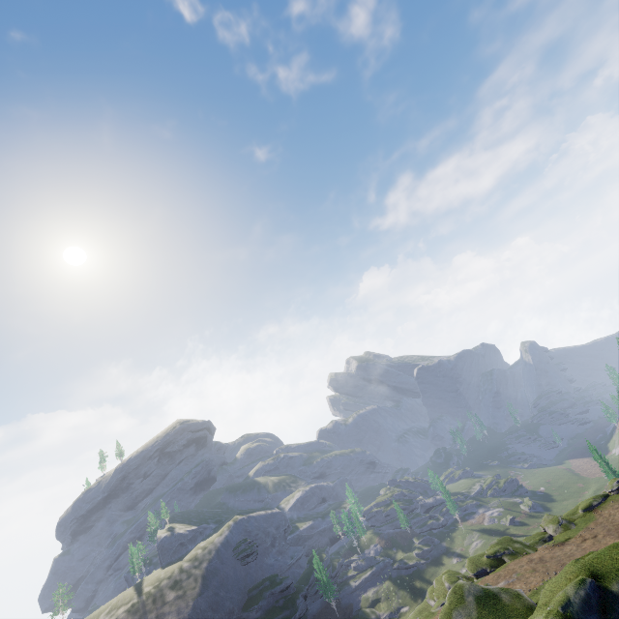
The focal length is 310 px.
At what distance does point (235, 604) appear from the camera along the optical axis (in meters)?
79.7

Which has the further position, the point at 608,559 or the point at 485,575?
the point at 485,575

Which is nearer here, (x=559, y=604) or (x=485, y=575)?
(x=559, y=604)

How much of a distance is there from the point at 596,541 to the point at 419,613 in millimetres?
35749

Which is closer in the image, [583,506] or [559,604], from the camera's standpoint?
[559,604]

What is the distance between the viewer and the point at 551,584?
27.4m

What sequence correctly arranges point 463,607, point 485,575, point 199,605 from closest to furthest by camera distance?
point 463,607, point 485,575, point 199,605

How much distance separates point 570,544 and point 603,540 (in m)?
4.16

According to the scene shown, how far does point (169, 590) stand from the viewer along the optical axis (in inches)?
3132

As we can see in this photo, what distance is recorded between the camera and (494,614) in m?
28.7

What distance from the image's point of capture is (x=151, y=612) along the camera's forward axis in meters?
75.1

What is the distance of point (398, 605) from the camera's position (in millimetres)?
78750

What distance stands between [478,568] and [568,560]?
1192 centimetres

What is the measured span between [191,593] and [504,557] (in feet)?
249

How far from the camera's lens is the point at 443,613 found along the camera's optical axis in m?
30.4

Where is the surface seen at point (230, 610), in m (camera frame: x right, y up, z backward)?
(-19.90, -76.05, -78.12)

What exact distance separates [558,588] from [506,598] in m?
5.65

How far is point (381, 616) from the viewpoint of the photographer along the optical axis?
256 ft

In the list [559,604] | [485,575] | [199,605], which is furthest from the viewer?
[199,605]

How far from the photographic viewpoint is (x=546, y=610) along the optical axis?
83.9 feet

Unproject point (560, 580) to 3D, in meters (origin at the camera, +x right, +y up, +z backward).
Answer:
(21.88, -23.65, -26.98)

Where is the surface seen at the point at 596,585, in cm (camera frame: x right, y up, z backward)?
(2332, -2246, -2517)

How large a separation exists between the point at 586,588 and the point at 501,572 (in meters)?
24.8
